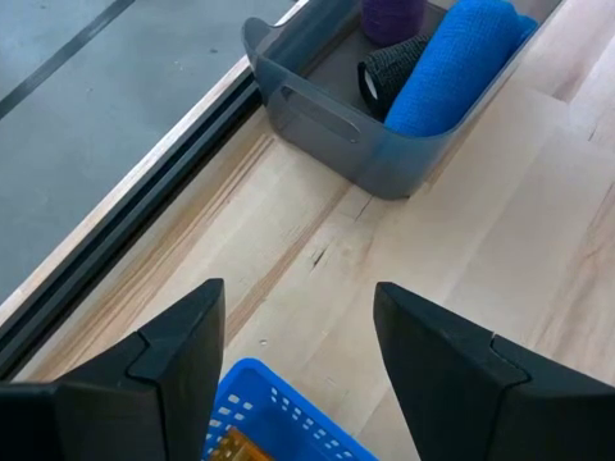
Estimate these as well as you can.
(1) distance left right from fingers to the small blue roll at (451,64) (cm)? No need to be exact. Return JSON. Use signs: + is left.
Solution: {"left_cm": -10}
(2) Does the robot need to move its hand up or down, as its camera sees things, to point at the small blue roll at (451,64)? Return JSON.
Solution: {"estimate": "up"}
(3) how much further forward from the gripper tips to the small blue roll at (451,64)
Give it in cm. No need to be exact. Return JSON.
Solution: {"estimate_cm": 16}
